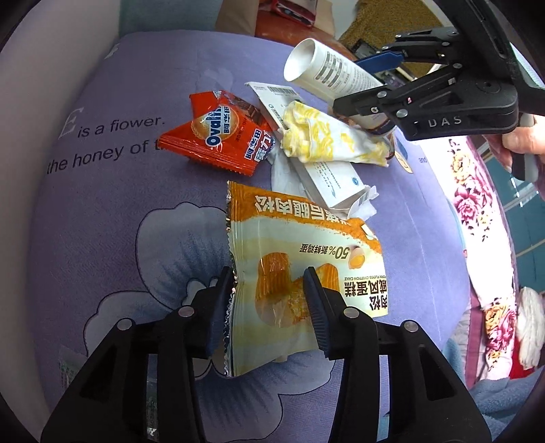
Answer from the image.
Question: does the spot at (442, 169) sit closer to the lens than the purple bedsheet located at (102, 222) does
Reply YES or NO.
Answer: NO.

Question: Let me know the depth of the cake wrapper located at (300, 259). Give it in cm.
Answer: Somewhere near 12.3 cm.

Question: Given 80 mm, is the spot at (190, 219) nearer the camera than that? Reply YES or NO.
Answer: NO.

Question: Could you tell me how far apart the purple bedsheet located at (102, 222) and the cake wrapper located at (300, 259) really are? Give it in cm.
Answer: Looks like 13.2 cm.

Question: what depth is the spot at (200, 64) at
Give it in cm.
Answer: 20.4 cm, roughly.

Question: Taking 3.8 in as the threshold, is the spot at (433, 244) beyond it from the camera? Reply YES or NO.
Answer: YES.

